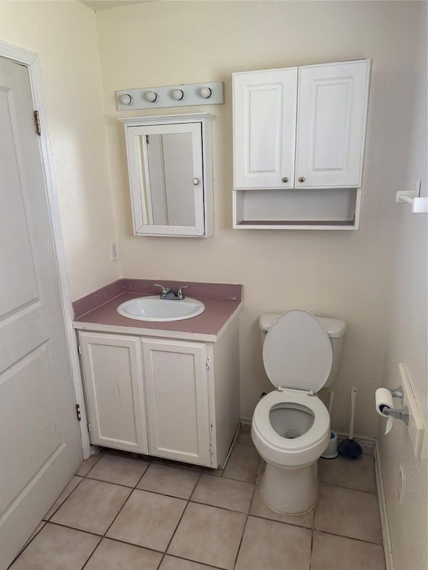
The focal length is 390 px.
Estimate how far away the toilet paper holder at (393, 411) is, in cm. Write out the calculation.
Edge pixels: (400, 386), (400, 420)
True size ≈ 10.6 cm
Apparent size = 420 − 386 = 34 px
Depth = focal length × true size / apparent size = 390 × 10.6 / 34 = 121.6 cm
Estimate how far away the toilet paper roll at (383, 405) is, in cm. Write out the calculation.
Edge pixels: (381, 387), (386, 434)
True size ≈ 14.8 cm
Apparent size = √((386 − 381)² + (434 − 387)²) = 47 px
Depth = focal length × true size / apparent size = 390 × 14.8 / 47 = 122.8 cm
